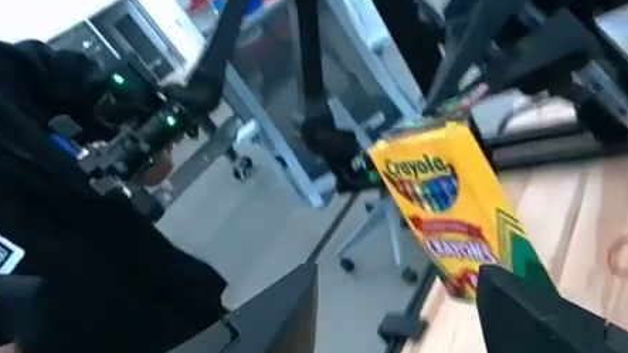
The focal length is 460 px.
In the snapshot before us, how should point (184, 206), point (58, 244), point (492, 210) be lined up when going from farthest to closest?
point (184, 206) > point (58, 244) > point (492, 210)

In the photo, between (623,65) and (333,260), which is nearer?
(623,65)

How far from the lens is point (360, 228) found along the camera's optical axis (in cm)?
212.0

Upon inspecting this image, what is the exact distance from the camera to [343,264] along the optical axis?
2.115 meters

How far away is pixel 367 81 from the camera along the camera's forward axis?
1.779 meters

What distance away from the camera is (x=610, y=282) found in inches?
15.25

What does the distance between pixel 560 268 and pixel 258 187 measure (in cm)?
333.9

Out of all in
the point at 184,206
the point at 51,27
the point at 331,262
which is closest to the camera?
the point at 331,262

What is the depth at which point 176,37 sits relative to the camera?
4899 millimetres

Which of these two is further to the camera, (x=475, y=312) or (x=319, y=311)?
(x=319, y=311)

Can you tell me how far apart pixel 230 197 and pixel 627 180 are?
3.348m

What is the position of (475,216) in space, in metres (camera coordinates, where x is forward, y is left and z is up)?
(0.195, -0.071, -0.017)

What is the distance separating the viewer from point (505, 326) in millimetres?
85

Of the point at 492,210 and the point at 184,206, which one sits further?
the point at 184,206

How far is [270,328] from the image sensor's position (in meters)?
0.072

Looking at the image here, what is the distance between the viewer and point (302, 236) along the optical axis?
2682 millimetres

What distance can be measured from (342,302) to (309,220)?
0.874m

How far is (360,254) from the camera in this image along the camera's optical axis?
216.6 cm

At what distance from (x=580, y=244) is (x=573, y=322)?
437mm

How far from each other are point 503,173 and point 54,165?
0.614 metres

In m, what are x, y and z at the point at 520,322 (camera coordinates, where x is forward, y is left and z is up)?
(0.078, -0.037, -0.026)

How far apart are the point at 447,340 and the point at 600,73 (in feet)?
1.020

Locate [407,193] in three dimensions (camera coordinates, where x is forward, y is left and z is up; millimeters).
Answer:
(227, -47, -9)
